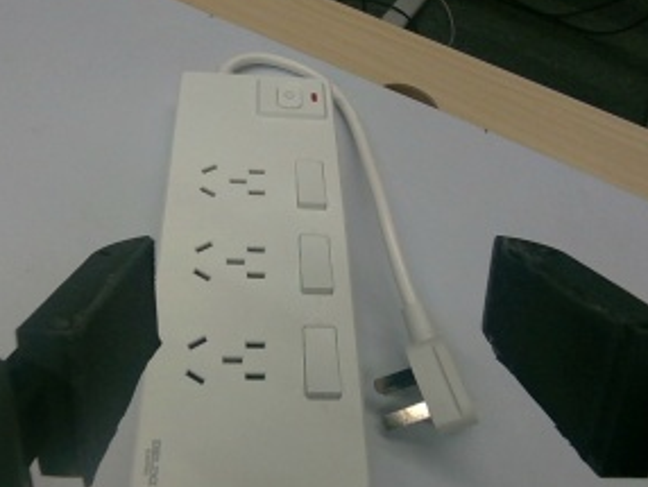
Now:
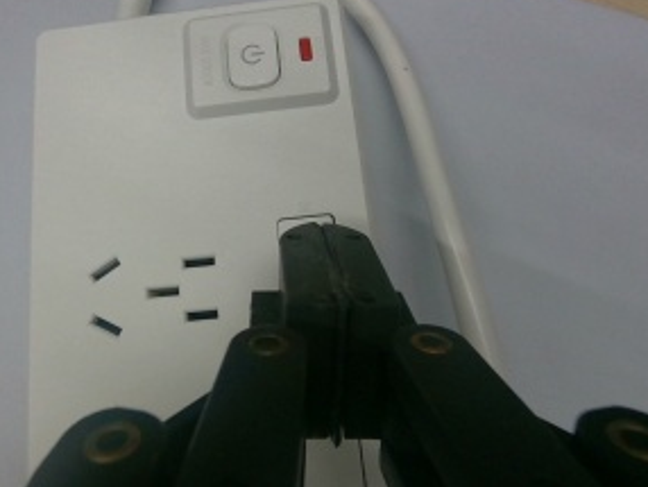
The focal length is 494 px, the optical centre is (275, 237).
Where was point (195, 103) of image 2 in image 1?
[260, 109]
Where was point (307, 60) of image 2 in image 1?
[314, 101]
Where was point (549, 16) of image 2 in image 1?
[426, 115]
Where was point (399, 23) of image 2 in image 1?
[356, 106]
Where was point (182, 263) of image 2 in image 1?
[248, 171]
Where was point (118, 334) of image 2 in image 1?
[214, 196]
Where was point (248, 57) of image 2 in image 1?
[287, 96]
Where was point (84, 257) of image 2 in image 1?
[199, 162]
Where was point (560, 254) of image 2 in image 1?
[428, 211]
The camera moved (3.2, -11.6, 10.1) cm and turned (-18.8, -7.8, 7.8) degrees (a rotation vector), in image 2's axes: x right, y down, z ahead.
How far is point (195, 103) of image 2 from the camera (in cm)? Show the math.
Same point in image 1: (260, 109)
Lens distortion: small
With the camera's turn undone = (260, 109) rotated by (18.8, 7.8, -7.8) degrees = (298, -89)
Parallax in y = -89 - 103 = -192 px
Pixels from centre = -89 - 237 = -326 px
Depth = (focal length × move down - pixels from centre × move ahead) / parallax = (494 × (-11.6) - (-326) × 10.1) / (-192) = (-5730.4 - (-3292.6)) / (-192) = -2437.8 / (-192) = 12.7 cm
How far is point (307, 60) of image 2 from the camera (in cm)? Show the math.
Same point in image 1: (314, 101)
Lens distortion: small
With the camera's turn undone = (314, 101) rotated by (18.8, 7.8, -7.8) degrees = (361, -114)
Parallax in y = -114 - 60 = -174 px
Pixels from centre = -114 - 237 = -351 px
Depth = (focal length × move down - pixels from centre × move ahead) / parallax = (494 × (-11.6) - (-351) × 10.1) / (-174) = (-5730.4 - (-3545.1)) / (-174) = -2185.3 / (-174) = 12.6 cm
